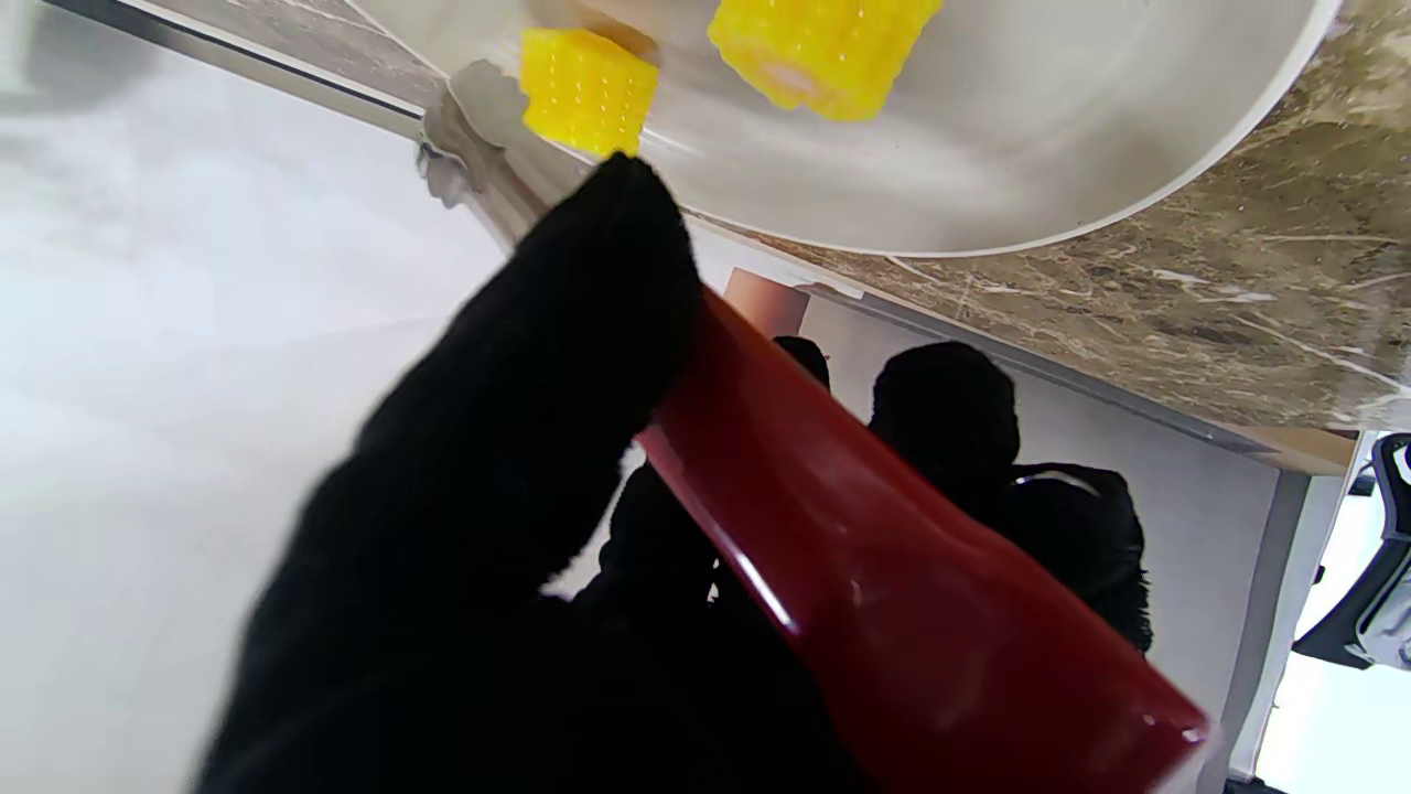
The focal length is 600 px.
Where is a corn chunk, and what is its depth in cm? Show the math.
Location: (585, 81)
Endpoints: (520, 73), (647, 108)
Size in the image = √((647 − 520)² + (108 − 73)²) = 132 px
Real size ≈ 4.6 cm
Depth = focal length × real size / size in the image = 600 × 4.6 / 132 = 20.9 cm
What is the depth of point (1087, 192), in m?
0.173
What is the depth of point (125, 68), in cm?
45.5
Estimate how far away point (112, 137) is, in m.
0.453
